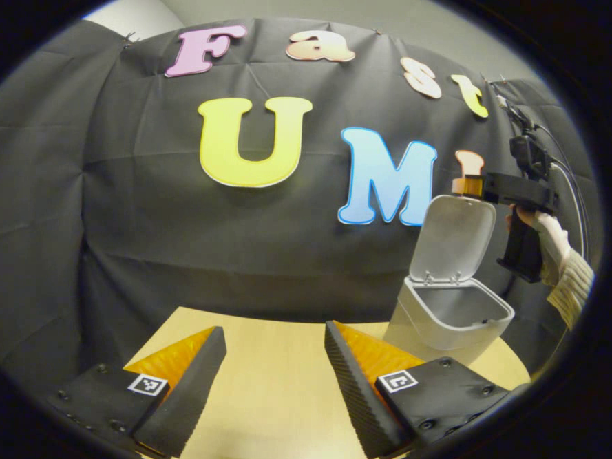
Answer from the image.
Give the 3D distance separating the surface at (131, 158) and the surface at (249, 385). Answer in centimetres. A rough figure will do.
Roughly 84 cm in a straight line.
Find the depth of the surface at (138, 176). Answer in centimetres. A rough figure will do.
Depth: 53 cm.
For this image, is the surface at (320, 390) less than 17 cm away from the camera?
no
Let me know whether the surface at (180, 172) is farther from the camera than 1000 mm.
no
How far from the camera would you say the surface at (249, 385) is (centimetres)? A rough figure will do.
About 41 cm from the camera.
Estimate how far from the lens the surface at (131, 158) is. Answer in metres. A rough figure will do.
Close to 0.51 m.
